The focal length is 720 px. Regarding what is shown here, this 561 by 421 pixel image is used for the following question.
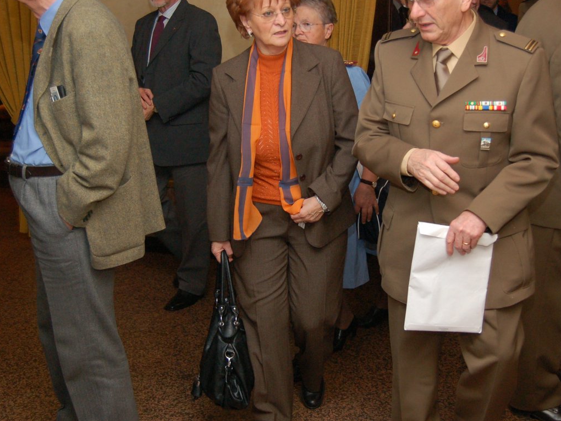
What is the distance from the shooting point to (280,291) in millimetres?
2947

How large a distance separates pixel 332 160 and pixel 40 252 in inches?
46.9

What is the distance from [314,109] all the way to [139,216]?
2.67ft

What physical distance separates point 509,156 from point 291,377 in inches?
50.5

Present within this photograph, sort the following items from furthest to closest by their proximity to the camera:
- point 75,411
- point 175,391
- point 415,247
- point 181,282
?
point 181,282
point 175,391
point 75,411
point 415,247

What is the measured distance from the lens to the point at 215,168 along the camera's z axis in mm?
2938

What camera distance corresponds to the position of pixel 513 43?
2.35 m

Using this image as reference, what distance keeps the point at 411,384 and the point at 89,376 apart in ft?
3.83

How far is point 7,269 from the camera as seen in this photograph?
17.3 feet

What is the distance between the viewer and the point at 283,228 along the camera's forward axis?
9.58ft

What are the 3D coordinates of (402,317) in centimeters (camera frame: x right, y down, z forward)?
(44, 38, 256)

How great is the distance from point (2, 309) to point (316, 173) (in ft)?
8.50

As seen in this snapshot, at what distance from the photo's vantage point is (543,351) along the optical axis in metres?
3.04

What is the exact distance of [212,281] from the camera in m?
5.06

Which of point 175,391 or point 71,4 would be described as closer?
point 71,4

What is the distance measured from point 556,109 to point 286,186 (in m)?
1.12

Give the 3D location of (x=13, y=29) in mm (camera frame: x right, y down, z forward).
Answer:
(-2132, -1447, 5831)

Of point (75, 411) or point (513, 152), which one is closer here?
point (513, 152)

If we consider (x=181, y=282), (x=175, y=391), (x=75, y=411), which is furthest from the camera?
(x=181, y=282)

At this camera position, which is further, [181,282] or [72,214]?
[181,282]

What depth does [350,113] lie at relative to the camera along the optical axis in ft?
9.66

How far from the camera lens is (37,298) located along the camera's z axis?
2827 mm

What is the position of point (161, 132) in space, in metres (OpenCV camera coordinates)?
(-0.73, -0.48, 4.50)
